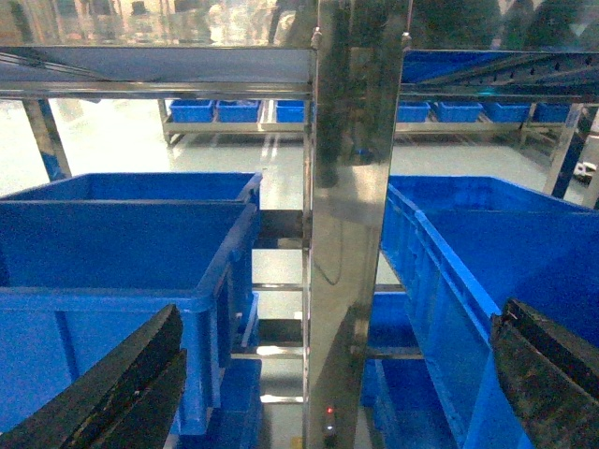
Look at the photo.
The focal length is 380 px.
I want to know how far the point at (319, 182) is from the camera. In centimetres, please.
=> Approximately 18.8 centimetres.
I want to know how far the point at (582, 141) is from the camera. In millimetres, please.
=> Its depth is about 901 millimetres.
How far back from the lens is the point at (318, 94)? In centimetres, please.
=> Looks like 16.5 centimetres.
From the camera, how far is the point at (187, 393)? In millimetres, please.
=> I'd estimate 378 millimetres.
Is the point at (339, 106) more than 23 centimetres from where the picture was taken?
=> No
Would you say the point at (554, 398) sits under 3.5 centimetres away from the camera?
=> No
